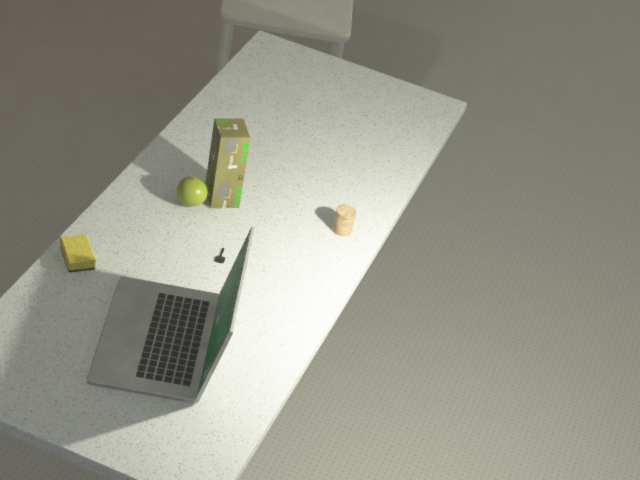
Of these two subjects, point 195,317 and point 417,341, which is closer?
point 195,317

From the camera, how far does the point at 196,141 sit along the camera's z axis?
11.138 feet

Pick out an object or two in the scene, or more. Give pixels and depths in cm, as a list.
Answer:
- cylinder [344,220]: 315.9 cm
- sponge [77,253]: 294.0 cm

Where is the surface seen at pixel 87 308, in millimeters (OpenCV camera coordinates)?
(-493, 145, 2852)

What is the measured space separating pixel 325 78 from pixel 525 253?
1.07m

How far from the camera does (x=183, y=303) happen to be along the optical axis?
2.90 meters

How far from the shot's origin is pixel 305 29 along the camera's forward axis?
14.423 feet

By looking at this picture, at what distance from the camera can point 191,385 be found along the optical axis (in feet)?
8.89

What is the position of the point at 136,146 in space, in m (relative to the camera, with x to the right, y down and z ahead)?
(-0.617, -0.314, 4.524)

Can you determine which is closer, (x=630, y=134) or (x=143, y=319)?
(x=143, y=319)

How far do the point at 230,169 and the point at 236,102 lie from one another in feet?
1.57

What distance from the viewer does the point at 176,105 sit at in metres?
4.76

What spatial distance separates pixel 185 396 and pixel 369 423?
1.11 m

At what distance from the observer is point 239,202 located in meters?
3.20

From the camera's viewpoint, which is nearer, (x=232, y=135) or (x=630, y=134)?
(x=232, y=135)

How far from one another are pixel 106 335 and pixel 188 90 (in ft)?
7.19

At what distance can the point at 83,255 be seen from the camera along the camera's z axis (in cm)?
293.8

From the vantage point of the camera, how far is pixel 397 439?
12.028 feet
